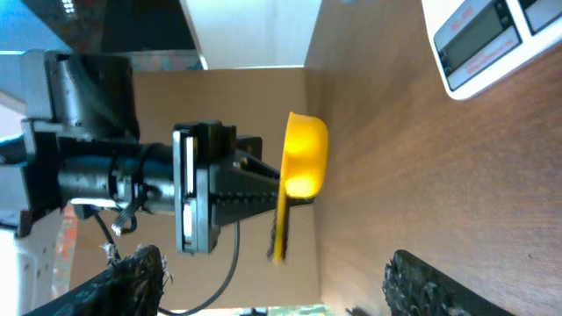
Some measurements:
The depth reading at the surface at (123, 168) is 21.8cm.
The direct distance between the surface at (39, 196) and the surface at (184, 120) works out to 82.1cm.
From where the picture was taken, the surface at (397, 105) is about 36.7cm away.
